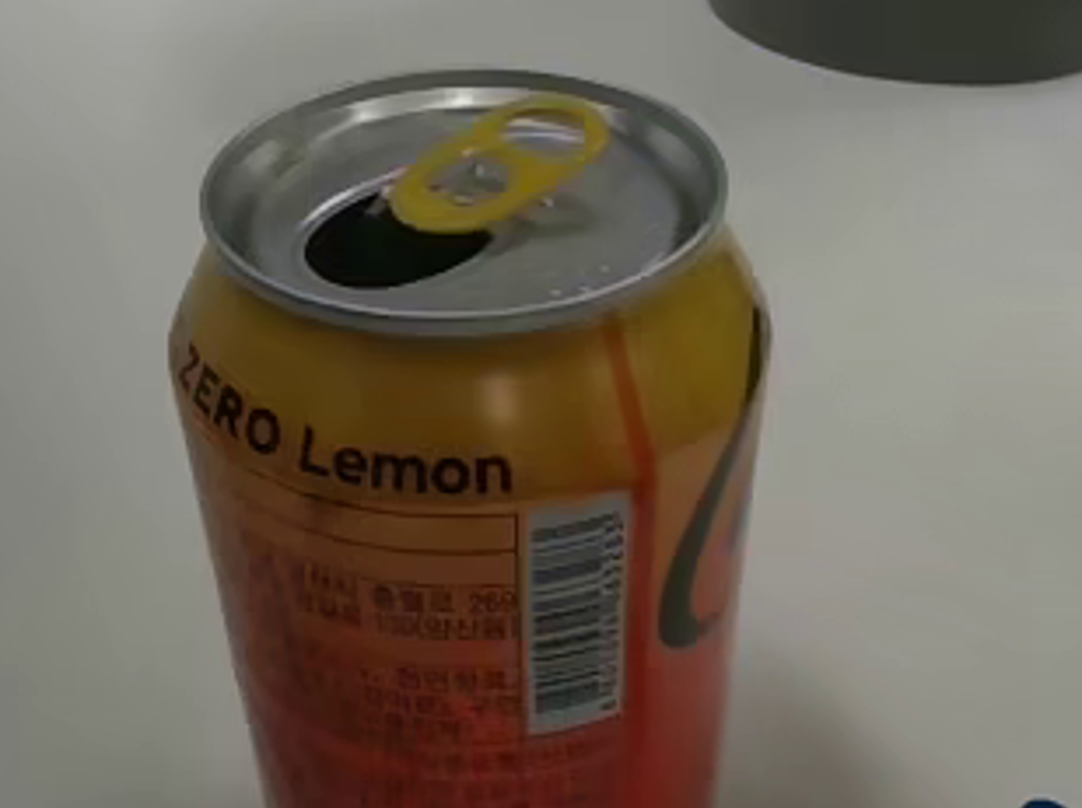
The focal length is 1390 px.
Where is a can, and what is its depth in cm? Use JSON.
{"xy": [474, 449], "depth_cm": 12.7}
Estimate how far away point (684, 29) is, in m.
0.498
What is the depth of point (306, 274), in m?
0.133
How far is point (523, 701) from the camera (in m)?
0.147
